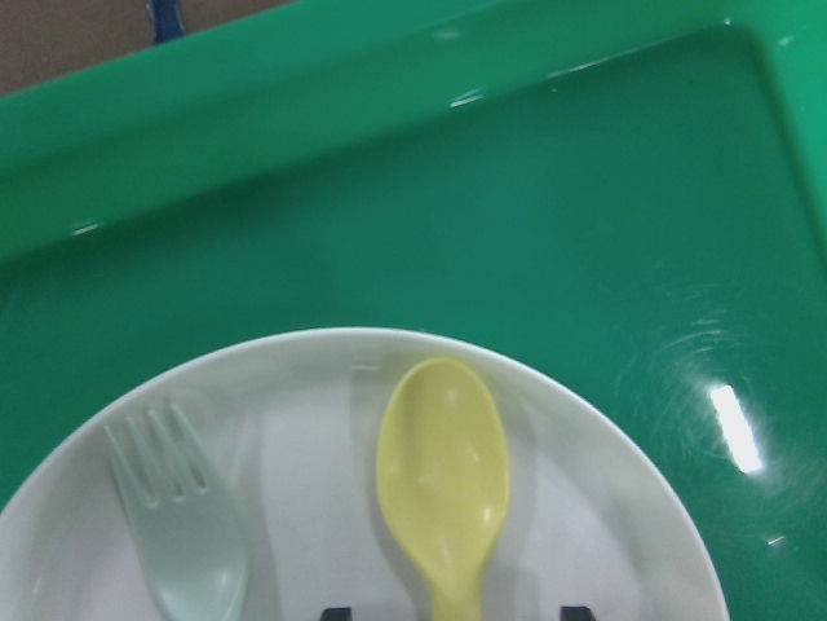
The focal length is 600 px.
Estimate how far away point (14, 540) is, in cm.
14.5
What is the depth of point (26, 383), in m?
0.157
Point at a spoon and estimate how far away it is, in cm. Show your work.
Position in the image: (441, 452)
Edge pixels: (377, 489), (508, 489)
Size in the image = 508 − 377 = 131 px
Real size ≈ 3.5 cm
Depth = focal length × real size / size in the image = 600 × 3.5 / 131 = 16.0 cm
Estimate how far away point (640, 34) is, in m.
0.164
